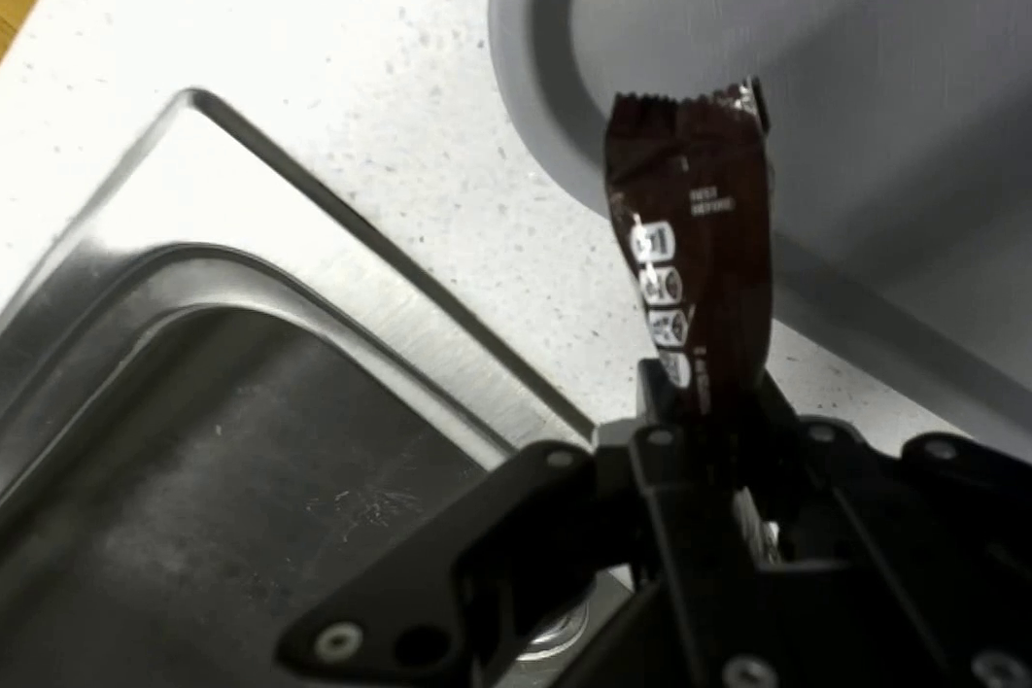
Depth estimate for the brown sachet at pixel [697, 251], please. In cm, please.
Roughly 12.5cm from the viewpoint.

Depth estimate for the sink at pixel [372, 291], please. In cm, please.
Roughly 24.2cm from the viewpoint.

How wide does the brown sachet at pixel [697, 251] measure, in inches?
Just about 1.0in.

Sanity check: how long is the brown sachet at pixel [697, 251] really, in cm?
It measures roughly 5.9cm.

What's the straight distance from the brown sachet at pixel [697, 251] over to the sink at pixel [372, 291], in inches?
It's about 5.8in.

